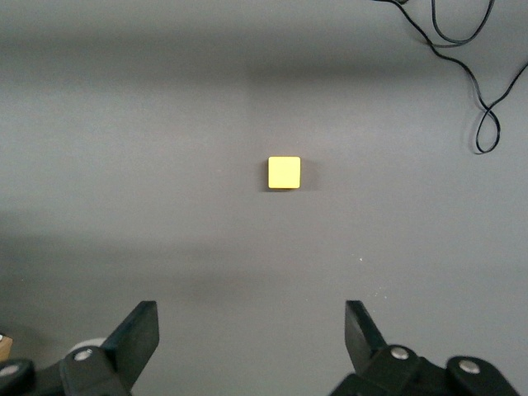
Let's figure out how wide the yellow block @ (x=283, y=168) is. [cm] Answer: 5 centimetres
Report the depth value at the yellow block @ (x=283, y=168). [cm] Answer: 51 centimetres
